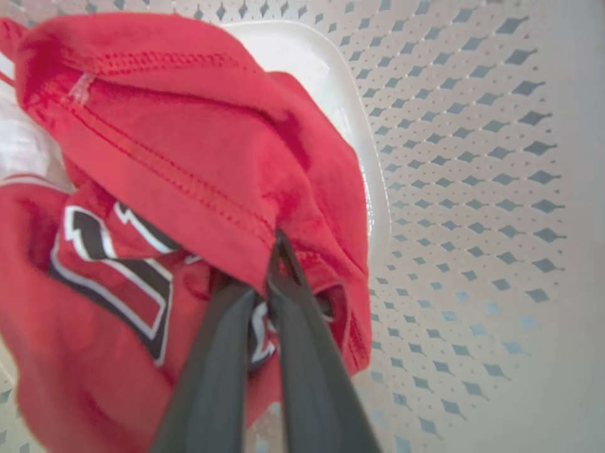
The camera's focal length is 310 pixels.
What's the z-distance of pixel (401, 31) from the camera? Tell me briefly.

From the lens, pixel (401, 31) is about 0.138 m away.

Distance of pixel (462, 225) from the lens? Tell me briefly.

Pixel (462, 225) lies at roughly 0.152 m from the camera.

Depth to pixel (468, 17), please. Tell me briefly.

Relative to the camera, pixel (468, 17) sits at a depth of 0.117 m.

